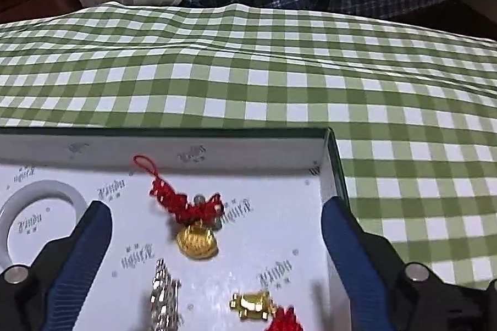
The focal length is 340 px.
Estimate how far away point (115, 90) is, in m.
0.26
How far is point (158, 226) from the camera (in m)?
0.18
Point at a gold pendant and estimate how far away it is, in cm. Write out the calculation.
Location: (196, 240)
Endpoints: (190, 225), (203, 259)
Apparent size = √((203 - 190)² + (259 - 225)²) = 36 px
Real size ≈ 1.9 cm
Distance = focal length × real size / apparent size = 340 × 1.9 / 36 = 17.9 cm
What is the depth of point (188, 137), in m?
0.18
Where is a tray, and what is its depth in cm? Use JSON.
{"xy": [272, 177], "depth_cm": 19.4}
